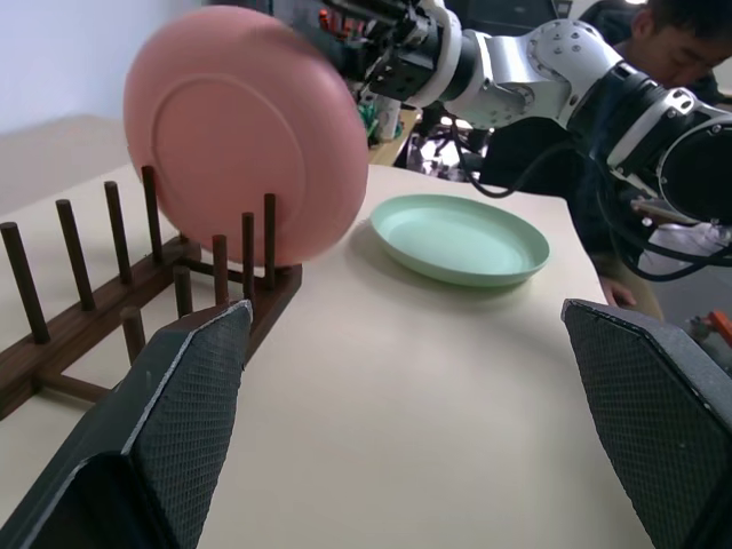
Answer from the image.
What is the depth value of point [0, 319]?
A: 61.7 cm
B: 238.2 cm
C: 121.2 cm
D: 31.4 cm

D: 31.4 cm

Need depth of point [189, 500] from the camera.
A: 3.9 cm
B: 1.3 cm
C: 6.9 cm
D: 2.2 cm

C: 6.9 cm

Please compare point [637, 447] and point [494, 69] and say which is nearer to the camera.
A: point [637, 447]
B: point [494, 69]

A: point [637, 447]

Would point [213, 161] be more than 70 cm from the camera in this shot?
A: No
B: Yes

A: No

